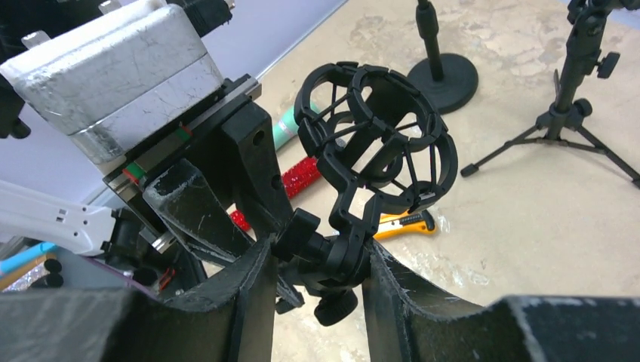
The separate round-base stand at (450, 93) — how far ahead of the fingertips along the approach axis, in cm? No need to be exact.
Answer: 35 cm
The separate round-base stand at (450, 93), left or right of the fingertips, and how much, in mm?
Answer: Right 187 mm
